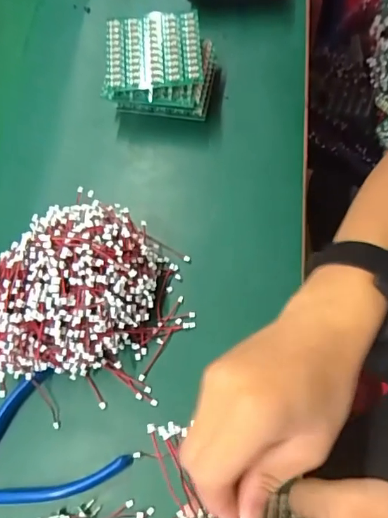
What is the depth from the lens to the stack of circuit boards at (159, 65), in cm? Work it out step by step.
Opposite edges: (105, 67), (216, 67)
True size parallel to the image plane ≈ 10.8 cm
Size in the image = 216 − 105 = 111 px
Focal length ≈ 460 px
Depth = focal length × true size / size in the image = 460 × 10.8 / 111 = 44.8 cm
